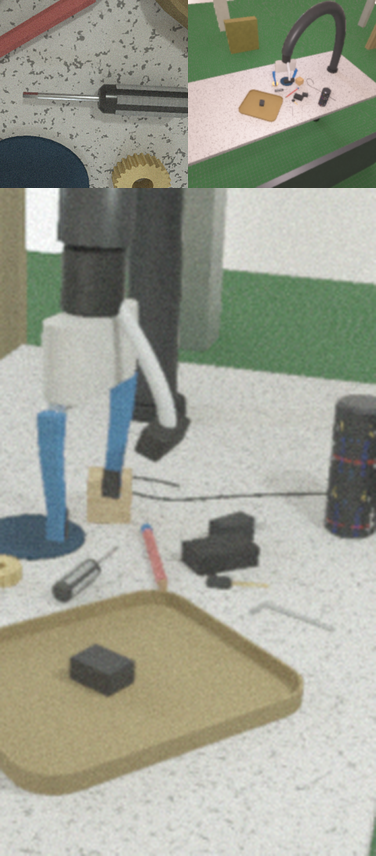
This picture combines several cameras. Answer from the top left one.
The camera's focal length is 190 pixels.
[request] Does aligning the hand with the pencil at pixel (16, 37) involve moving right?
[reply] no
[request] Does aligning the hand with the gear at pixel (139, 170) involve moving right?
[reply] yes
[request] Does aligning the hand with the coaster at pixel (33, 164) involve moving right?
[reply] no
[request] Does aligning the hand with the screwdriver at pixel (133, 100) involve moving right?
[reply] yes
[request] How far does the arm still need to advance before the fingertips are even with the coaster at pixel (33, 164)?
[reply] around 5.1 centimeters
